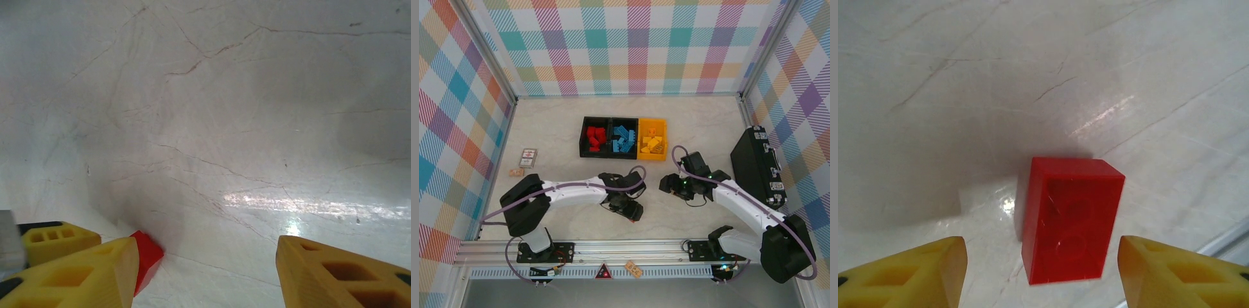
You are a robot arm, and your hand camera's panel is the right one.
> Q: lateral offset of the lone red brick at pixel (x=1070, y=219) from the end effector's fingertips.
Right 1.1 cm
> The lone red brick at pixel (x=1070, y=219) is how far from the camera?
9.6 cm
